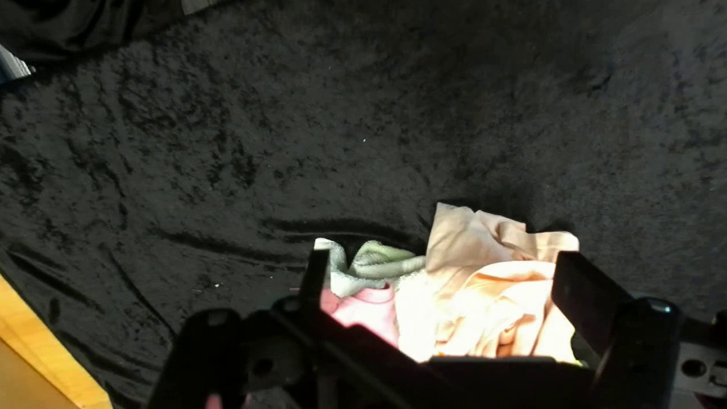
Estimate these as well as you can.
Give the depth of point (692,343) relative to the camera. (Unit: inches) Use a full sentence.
Seen from the camera, point (692,343) lies at a depth of 4.3 in.

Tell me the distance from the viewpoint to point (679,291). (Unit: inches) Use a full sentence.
From where the picture was taken, point (679,291) is about 19.8 in away.

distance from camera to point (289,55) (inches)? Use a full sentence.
The z-distance from the camera to point (289,55) is 16.1 in.

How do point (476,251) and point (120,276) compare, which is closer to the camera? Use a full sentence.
Of point (476,251) and point (120,276), the shallower in depth is point (476,251).

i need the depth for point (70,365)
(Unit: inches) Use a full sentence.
The distance between the lens and point (70,365) is 24.7 in.

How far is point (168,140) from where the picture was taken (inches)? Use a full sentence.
The estimated depth of point (168,140) from the camera is 18.0 in.

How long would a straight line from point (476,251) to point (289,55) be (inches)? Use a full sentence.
The straight-line distance between point (476,251) and point (289,55) is 11.2 in.

